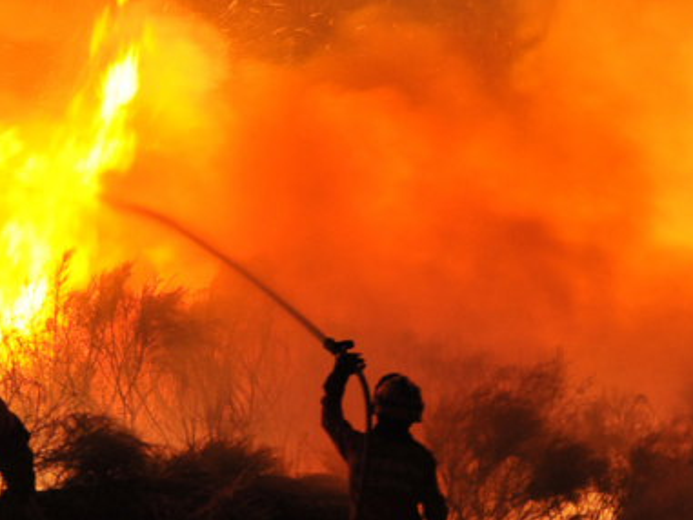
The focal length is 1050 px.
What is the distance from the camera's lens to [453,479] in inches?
505

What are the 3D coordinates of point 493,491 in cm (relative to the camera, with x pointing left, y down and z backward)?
(-180, 282, -1258)

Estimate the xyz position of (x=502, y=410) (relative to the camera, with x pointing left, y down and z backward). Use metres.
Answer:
(-2.03, 1.95, -13.43)

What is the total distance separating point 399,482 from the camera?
535 centimetres

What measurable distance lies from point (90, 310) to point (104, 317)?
24 cm

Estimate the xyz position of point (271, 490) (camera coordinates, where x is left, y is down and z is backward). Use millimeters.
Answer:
(545, 1723, -7858)

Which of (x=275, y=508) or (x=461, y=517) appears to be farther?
(x=461, y=517)

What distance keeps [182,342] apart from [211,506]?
8.32m

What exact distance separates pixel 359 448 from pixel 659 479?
33.6ft

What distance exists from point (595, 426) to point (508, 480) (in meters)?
2.70

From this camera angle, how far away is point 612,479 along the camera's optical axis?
1366cm

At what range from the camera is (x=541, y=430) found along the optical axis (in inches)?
527

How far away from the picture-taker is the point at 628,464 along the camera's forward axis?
14.4 m

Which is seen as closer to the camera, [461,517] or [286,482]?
[286,482]

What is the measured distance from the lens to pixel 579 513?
12.5m

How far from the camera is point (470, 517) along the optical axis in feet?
38.4

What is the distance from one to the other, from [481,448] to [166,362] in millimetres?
4897

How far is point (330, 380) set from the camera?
5.54 m

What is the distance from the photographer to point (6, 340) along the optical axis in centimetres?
1484

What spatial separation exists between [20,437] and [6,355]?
42.3ft
